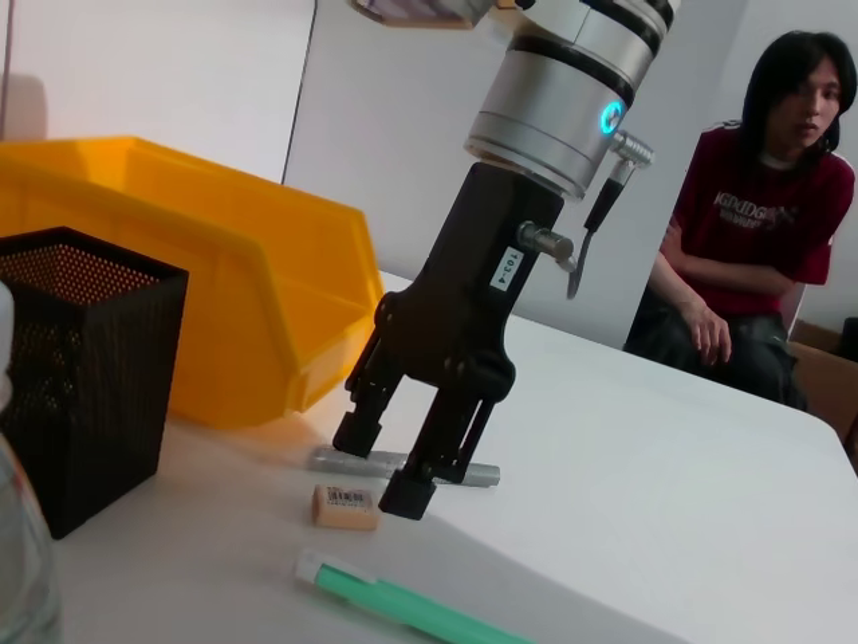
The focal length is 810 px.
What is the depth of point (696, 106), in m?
0.778
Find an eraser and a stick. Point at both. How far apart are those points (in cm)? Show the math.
Eraser: at (346, 505), depth ~ 41.1 cm
Stick: at (402, 607), depth ~ 35.1 cm
Offset across the image ~ 4.2 cm
Depth offset = 41.1 - 35.1 = 6.0 cm
Distance = sqrt(offset across the image**2 + depth offset**2) = sqrt(4.2**2 + 6.0**2) = 7.3 cm
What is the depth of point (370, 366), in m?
0.384
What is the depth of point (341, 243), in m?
0.547
